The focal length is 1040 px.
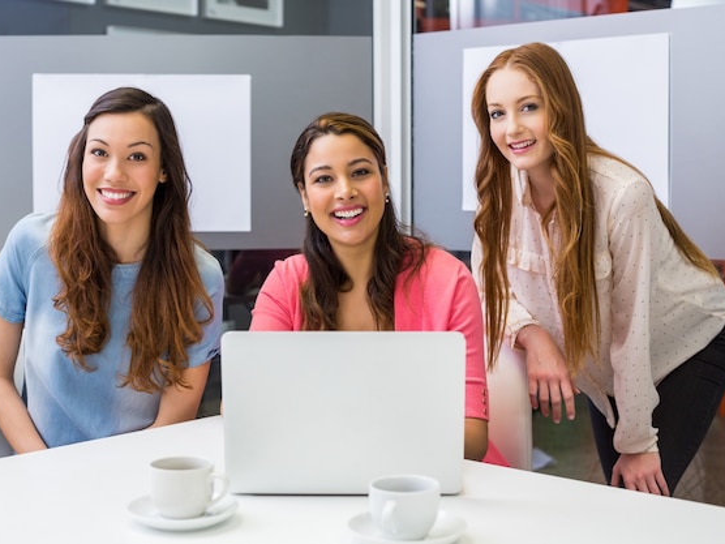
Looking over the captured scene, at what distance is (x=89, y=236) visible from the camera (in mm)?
2184

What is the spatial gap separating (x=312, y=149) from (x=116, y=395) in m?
0.64

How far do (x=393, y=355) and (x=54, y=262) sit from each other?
1.06 m

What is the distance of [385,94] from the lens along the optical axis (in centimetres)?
315

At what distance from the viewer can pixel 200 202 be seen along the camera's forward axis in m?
3.02

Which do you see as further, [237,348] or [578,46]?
[578,46]

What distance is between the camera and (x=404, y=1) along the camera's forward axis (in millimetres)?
3154

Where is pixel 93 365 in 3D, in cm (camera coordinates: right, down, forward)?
(-55, 19, 212)

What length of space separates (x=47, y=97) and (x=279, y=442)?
6.24 feet

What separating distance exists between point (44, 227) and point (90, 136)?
0.72 ft

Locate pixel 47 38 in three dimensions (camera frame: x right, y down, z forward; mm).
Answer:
(-905, -671, 2973)

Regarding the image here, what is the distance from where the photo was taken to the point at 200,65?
9.93ft

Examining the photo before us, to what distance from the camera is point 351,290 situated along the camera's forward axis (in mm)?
2055

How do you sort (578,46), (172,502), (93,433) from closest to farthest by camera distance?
(172,502) < (93,433) < (578,46)

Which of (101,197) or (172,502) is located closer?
(172,502)

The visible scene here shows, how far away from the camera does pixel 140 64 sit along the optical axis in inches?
118

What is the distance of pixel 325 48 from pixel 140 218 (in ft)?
3.47

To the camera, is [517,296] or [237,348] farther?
[517,296]

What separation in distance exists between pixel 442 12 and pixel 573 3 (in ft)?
1.40

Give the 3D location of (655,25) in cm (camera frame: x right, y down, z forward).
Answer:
(75, -63, 266)

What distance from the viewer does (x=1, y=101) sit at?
2.96 metres

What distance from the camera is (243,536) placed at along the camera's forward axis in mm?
1254

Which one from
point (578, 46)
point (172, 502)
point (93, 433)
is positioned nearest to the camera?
point (172, 502)
